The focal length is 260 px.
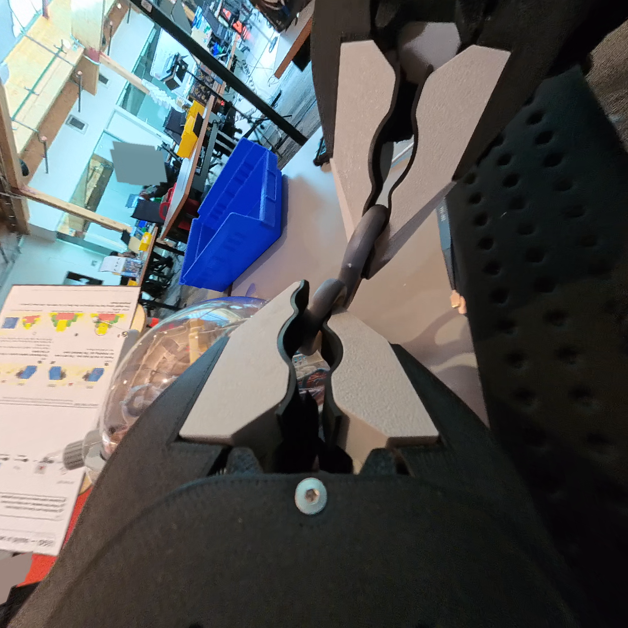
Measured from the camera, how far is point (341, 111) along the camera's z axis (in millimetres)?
116

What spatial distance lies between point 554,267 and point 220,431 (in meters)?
0.200

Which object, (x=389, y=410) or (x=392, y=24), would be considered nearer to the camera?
(x=389, y=410)

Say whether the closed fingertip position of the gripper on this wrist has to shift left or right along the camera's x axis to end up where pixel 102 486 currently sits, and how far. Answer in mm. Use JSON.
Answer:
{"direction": "left", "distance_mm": 44}

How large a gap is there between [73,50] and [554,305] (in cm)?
836.5

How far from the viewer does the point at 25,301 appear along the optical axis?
1.774 feet

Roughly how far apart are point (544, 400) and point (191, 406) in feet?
0.586

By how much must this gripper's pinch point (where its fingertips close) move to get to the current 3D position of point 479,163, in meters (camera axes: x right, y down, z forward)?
(0.134, -0.107, 0.062)

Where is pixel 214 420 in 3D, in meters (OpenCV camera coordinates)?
(-0.025, 0.027, 0.067)

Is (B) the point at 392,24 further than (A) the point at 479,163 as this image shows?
No

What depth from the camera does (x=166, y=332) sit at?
8.09 inches

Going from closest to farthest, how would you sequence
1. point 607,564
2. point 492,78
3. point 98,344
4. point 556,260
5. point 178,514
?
point 178,514
point 492,78
point 607,564
point 556,260
point 98,344

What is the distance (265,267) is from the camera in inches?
20.52

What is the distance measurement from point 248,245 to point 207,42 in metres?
3.982

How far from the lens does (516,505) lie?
2.02 inches

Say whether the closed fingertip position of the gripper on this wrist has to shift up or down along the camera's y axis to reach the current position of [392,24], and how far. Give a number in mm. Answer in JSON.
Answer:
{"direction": "up", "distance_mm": 95}

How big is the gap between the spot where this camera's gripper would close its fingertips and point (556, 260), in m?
0.147

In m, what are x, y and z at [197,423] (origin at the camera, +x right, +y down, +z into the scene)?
(-0.029, 0.027, 0.066)

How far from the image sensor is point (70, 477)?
0.419 meters

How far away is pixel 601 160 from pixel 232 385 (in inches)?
9.36

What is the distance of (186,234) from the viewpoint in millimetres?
2958

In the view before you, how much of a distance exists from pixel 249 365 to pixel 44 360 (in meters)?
0.638

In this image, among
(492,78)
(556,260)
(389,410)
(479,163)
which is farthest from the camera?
(479,163)

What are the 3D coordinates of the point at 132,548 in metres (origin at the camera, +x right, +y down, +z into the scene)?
(-0.030, 0.038, 0.043)

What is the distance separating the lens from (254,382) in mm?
77

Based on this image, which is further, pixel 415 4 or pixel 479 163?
pixel 479 163

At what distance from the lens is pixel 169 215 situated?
240.1 cm
